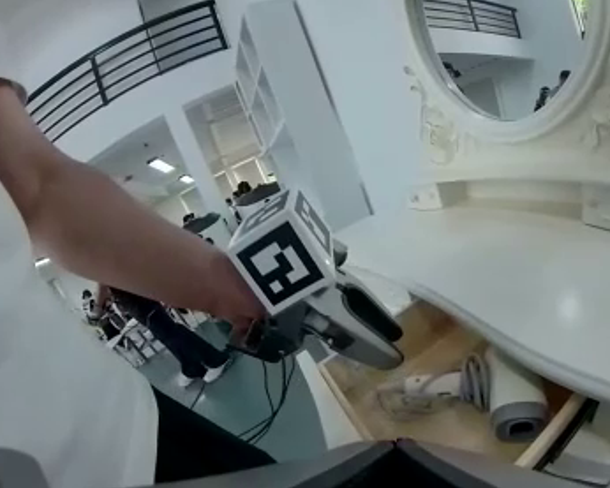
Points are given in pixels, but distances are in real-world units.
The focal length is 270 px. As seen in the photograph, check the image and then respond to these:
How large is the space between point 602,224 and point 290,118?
1.39m

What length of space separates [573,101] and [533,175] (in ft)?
0.56

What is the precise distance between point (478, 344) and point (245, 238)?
399 mm

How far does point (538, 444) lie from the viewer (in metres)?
0.13

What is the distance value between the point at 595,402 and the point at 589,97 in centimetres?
51.4

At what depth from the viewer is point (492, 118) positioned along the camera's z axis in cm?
53.7

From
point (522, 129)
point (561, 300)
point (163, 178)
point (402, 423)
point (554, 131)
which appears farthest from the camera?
point (163, 178)

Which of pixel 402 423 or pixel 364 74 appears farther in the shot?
pixel 364 74

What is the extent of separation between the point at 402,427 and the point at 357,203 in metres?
1.34

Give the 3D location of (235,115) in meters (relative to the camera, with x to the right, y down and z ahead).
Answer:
(-1.224, -2.150, 4.672)

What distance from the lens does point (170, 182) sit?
164.97 inches

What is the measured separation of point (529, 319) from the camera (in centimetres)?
20.3

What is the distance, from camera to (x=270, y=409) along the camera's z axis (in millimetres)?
1394

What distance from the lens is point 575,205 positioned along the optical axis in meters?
0.34

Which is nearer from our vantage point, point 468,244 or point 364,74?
point 468,244

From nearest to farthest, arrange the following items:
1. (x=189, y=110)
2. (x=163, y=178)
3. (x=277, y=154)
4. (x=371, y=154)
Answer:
1. (x=371, y=154)
2. (x=277, y=154)
3. (x=189, y=110)
4. (x=163, y=178)

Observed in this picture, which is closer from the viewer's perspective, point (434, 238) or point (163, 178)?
point (434, 238)

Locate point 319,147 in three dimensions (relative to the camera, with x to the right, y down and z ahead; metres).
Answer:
(0.062, -0.509, 1.449)

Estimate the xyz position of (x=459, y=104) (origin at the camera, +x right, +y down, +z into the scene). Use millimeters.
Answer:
(369, -391, 616)

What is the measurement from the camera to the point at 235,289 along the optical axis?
249mm

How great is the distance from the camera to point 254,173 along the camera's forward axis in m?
5.20

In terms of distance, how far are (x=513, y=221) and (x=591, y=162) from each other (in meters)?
0.19

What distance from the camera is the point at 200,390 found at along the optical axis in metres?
1.99
